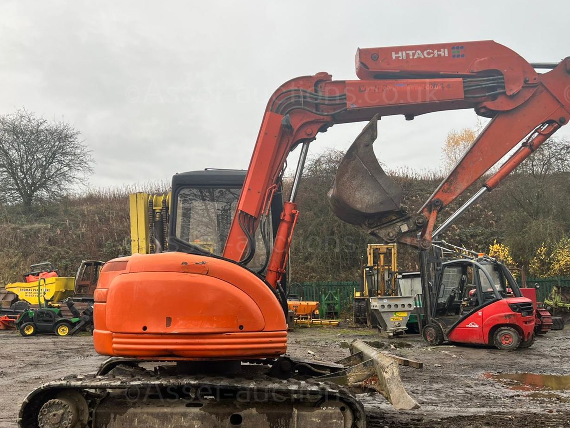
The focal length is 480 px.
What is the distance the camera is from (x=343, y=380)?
14.8ft

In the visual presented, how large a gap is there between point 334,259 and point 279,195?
1965 cm

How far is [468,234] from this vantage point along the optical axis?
86.6ft

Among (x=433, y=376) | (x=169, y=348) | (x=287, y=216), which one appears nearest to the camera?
(x=169, y=348)

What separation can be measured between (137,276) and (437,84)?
3793 mm

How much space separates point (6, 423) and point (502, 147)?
6.56 metres

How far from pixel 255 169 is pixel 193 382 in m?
2.15

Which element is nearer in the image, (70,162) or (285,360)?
(285,360)

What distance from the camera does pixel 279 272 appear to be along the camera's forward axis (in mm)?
4690

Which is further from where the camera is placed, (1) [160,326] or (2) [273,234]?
(2) [273,234]

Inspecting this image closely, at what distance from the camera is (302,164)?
4.90 metres

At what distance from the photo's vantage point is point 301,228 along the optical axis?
79.5 ft

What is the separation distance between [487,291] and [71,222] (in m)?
24.4

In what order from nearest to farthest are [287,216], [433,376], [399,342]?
[287,216]
[433,376]
[399,342]

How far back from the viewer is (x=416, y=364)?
13.9ft

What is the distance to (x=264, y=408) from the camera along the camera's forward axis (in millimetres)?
3919

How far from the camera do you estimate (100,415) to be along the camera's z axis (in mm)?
3927

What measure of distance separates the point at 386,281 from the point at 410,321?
126 inches

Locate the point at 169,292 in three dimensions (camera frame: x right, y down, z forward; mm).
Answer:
(-925, 629, 3788)

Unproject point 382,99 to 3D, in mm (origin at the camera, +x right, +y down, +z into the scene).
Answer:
(1061, -1235, 5254)

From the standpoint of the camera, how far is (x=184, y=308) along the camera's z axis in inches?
148

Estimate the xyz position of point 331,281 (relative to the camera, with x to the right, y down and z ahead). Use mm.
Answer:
(2186, 3217, 22431)

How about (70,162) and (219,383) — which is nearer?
(219,383)
